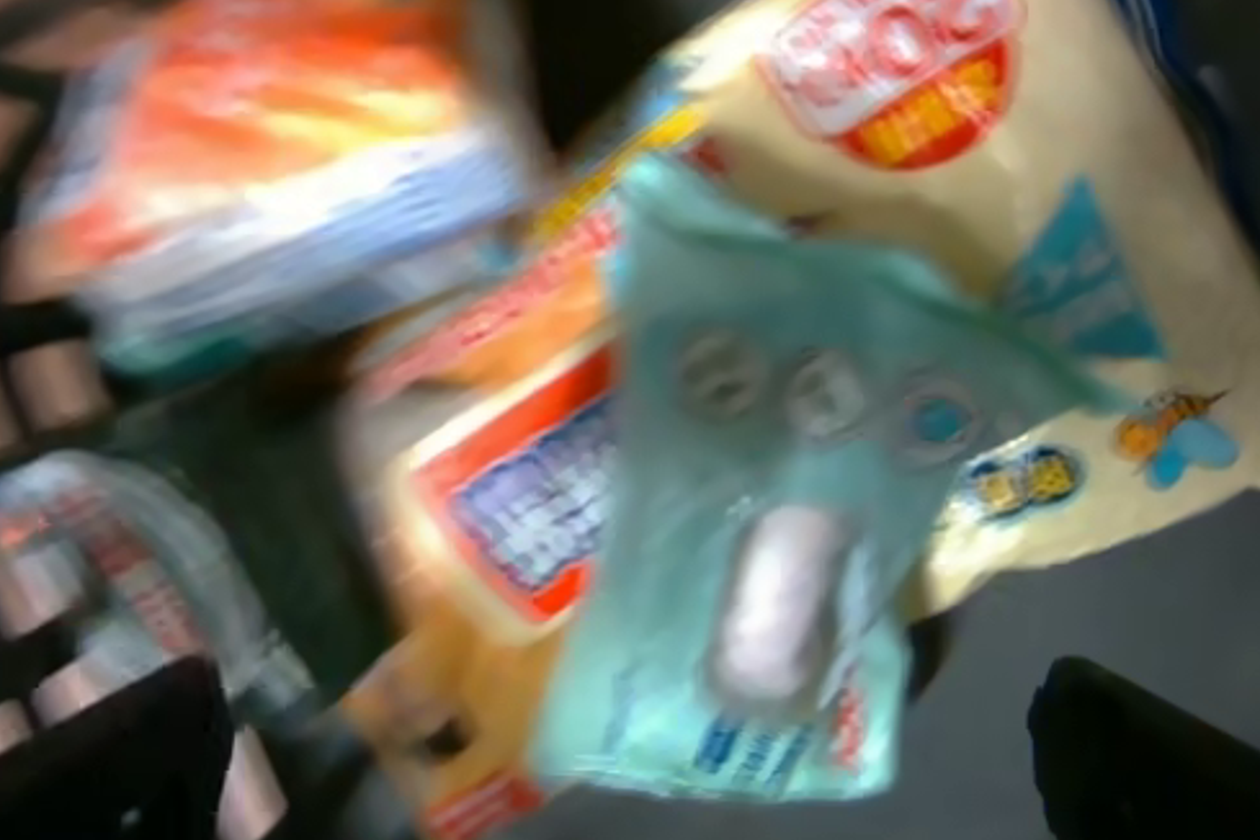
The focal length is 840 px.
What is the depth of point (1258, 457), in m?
0.139
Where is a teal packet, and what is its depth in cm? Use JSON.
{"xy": [825, 380], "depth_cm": 13.0}
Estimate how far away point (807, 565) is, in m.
0.133
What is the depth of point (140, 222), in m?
0.120
